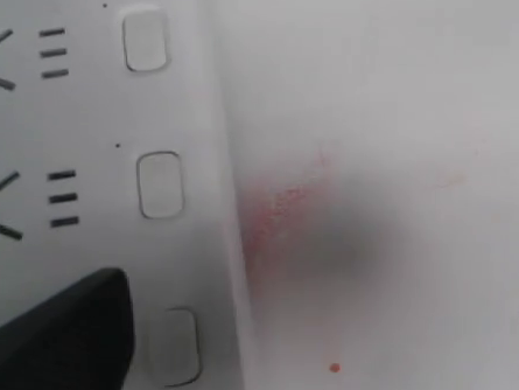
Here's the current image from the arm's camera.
If the image were flipped top-to-bottom, would the switch seen at (174, 348) lie to the right or left of the strip seen at (68, 112)?
A. right B. left
-> A.
For an arm entering from the left edge of the camera's view, which of the strip seen at (68, 112) or the switch seen at (174, 348) is first in line?
A. the strip B. the switch
-> A.
